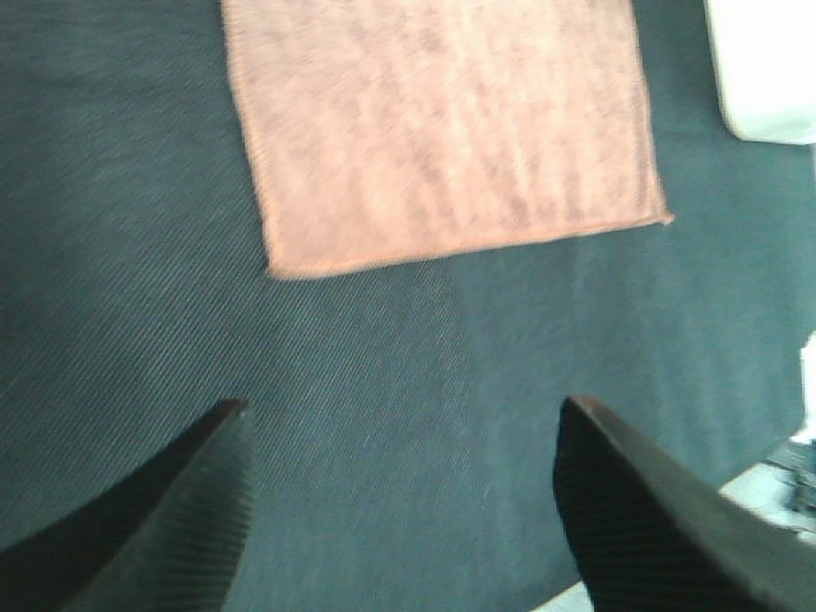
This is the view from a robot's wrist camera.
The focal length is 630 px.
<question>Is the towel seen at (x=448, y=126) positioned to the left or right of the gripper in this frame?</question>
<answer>Right.</answer>
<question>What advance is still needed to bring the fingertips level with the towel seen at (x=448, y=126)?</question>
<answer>Approximately 25.1 cm.</answer>
